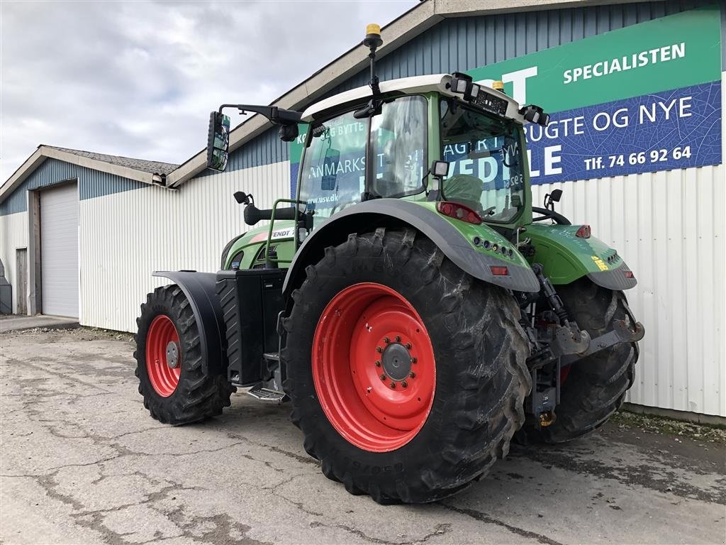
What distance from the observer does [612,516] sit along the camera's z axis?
3172 mm

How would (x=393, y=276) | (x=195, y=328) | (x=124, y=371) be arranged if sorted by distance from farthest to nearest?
(x=124, y=371) > (x=195, y=328) > (x=393, y=276)

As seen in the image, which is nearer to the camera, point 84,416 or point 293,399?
point 293,399

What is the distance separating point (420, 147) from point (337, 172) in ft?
2.84

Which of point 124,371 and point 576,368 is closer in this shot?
point 576,368

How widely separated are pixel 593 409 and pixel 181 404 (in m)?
3.40

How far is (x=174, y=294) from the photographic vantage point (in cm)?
497

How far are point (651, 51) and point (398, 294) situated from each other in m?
4.05

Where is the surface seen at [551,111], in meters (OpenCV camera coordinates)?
(2.08, -1.78, 6.04)

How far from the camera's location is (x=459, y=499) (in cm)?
333

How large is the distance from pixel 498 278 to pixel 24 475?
11.7ft

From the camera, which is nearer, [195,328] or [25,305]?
[195,328]

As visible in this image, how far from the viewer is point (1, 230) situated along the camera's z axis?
62.6 ft

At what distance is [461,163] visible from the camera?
12.7 feet

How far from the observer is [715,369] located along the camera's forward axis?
505 cm

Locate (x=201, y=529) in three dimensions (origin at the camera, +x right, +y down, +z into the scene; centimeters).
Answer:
(-89, 141, 300)

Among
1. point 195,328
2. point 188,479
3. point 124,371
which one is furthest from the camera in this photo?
point 124,371

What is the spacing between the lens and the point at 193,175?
1099 cm

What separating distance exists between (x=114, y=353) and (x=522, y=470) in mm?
8201

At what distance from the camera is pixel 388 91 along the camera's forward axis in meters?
3.68

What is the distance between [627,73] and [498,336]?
400 centimetres

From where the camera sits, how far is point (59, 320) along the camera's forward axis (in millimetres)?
15586

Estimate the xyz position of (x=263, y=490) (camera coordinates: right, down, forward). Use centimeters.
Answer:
(-64, 141, 354)
